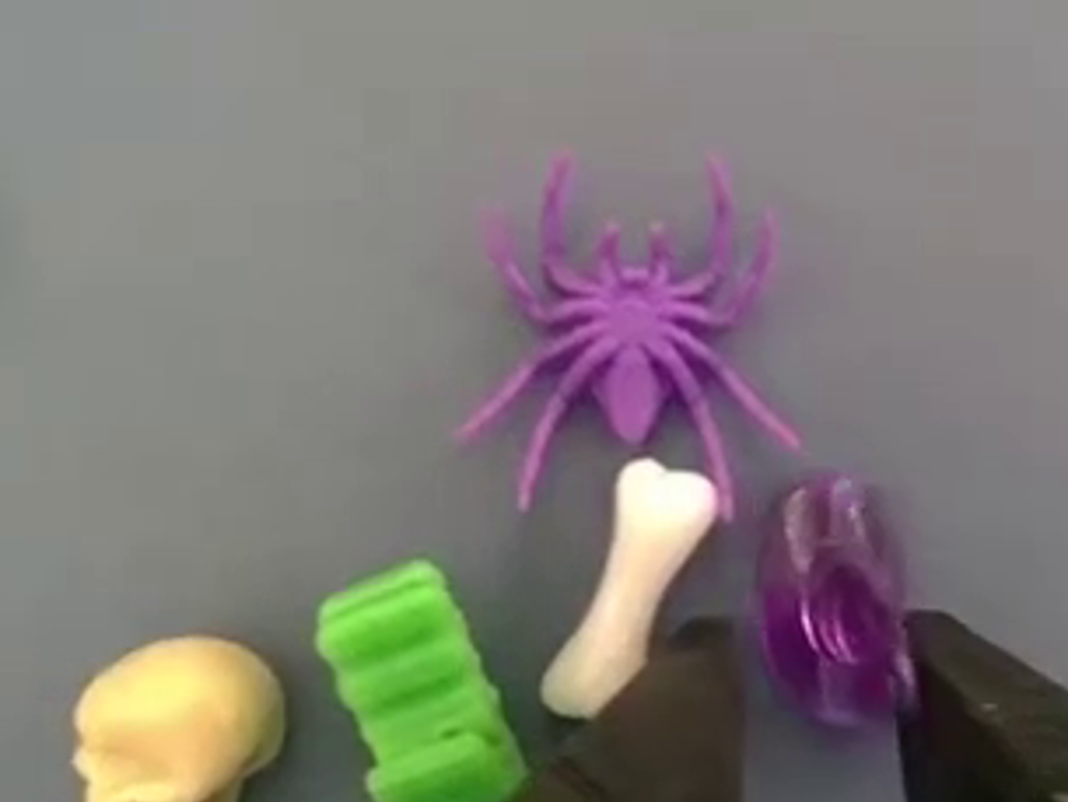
In OpenGL-style texture coordinates with v = 0 at the bottom of the image, which has the greater v, the purple spider or the purple trinket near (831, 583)?
A: the purple trinket B: the purple spider
B: the purple spider
Splitting the picture with one vertical line so the purple spider and the purple trinket land on different sides, which side gets the purple trinket: left or right?
A: left B: right
B: right
A bar sliding in from the right side of the image would reach which one last, the white bone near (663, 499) or the purple trinket?
A: the white bone B: the purple trinket
A: the white bone
If crop_x is updated from the purple spider's center x to the cream skull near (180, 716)'s center x, does the crop move toward the right or left?
A: right B: left
B: left
Suppose this photo were printed on window glass so it reads correctly from indoors. Seen from indoors, is the white bone to the left or right of the cream skull?
A: left B: right
B: right
